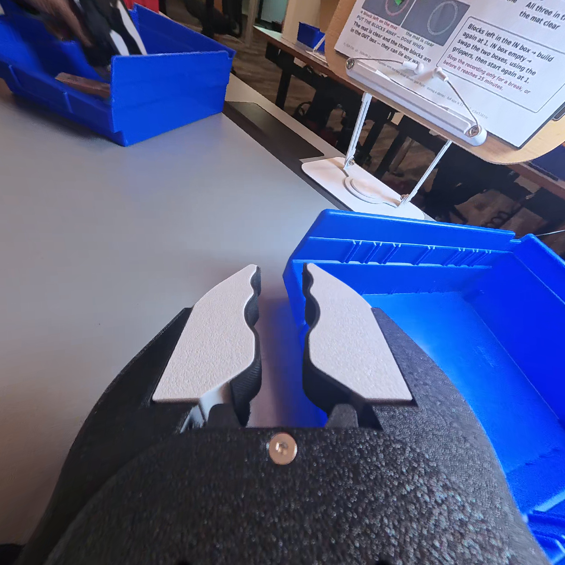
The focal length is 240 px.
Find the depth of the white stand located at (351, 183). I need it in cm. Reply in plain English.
44.7 cm.
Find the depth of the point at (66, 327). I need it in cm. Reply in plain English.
About 17.8 cm.
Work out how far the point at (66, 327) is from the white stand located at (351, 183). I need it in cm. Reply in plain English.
~45.4 cm
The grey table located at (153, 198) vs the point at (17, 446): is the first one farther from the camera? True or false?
True
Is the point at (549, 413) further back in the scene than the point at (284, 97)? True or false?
False
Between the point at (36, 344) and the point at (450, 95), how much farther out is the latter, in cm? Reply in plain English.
That's about 12.3 cm.
